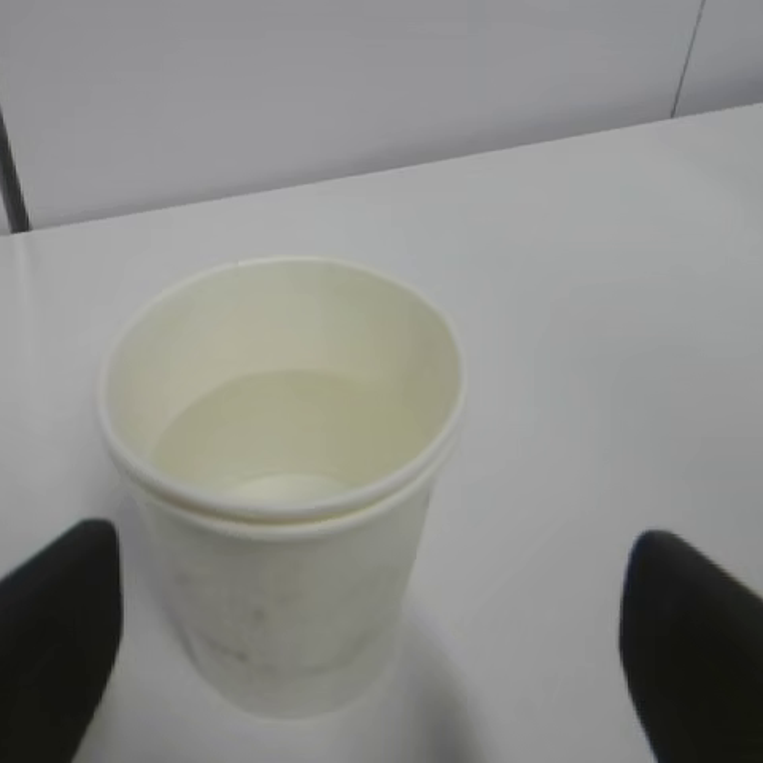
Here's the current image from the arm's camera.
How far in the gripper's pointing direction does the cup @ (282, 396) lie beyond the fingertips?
About 7.9 centimeters along the axis.

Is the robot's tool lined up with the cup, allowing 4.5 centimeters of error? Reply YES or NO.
YES

